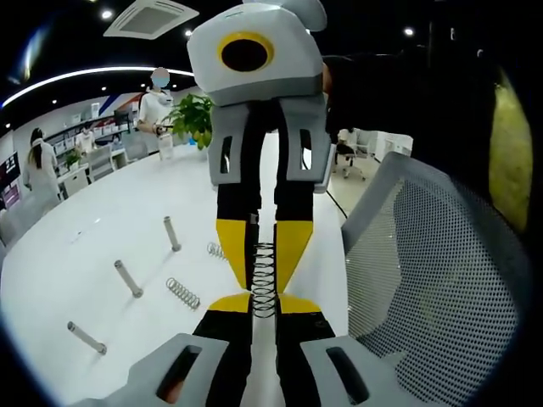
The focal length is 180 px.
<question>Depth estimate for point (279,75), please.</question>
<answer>0.081 m</answer>
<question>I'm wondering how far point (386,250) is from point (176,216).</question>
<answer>0.382 m</answer>
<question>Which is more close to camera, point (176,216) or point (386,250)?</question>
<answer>point (386,250)</answer>
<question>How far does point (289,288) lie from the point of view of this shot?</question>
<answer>0.200 m</answer>
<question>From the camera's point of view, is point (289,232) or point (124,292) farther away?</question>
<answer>point (124,292)</answer>
